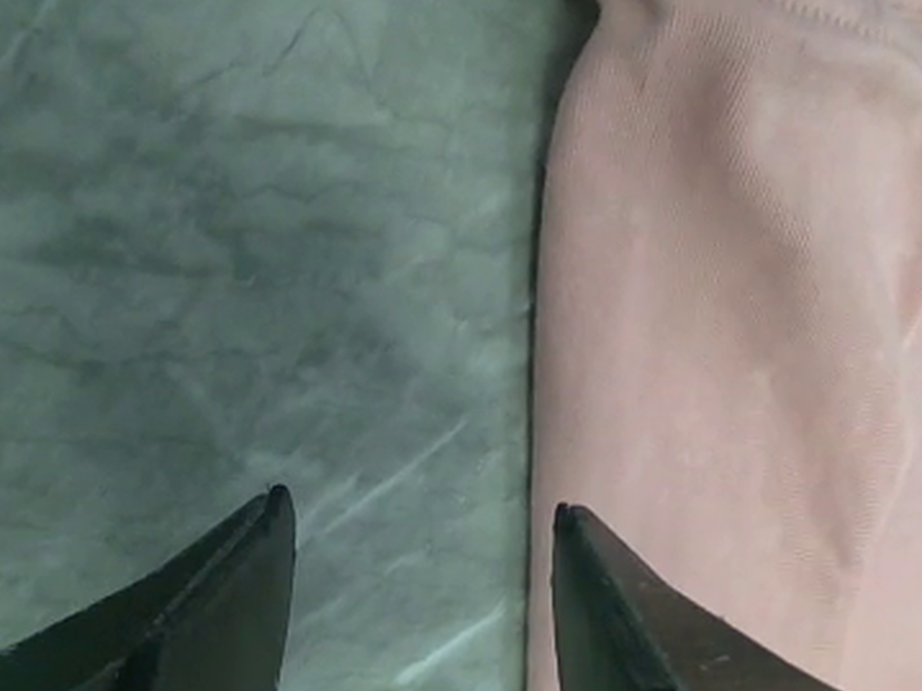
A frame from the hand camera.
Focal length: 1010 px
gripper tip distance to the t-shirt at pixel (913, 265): 0.116 meters
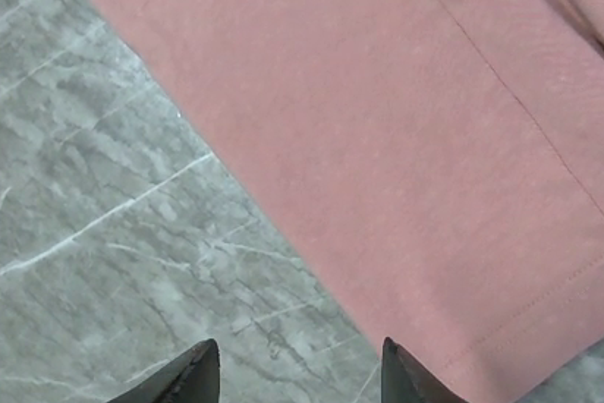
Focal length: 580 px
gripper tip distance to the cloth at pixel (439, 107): 0.114 meters
